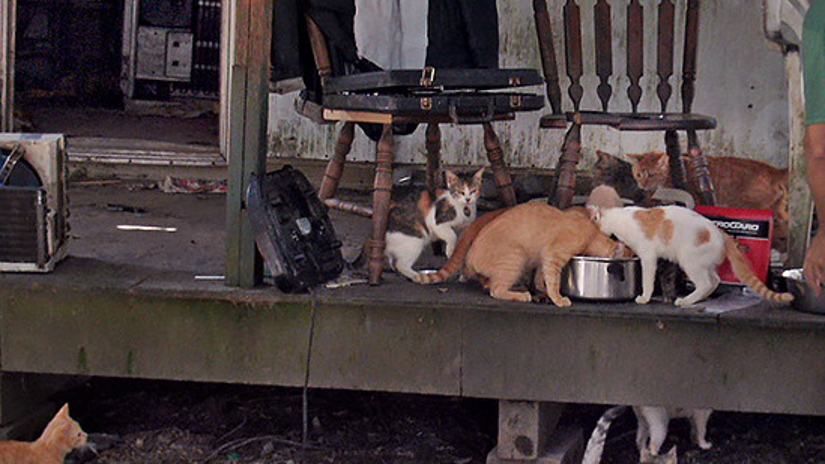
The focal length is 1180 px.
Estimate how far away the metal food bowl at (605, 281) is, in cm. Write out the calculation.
Endpoints: (561, 277), (640, 279)
Real span ≈ 24.0 cm
Span in pixels = √((640 − 561)² + (279 − 277)²) = 79 px
Depth = focal length × real span / span in pixels = 1180 × 24.0 / 79 = 358.5 cm
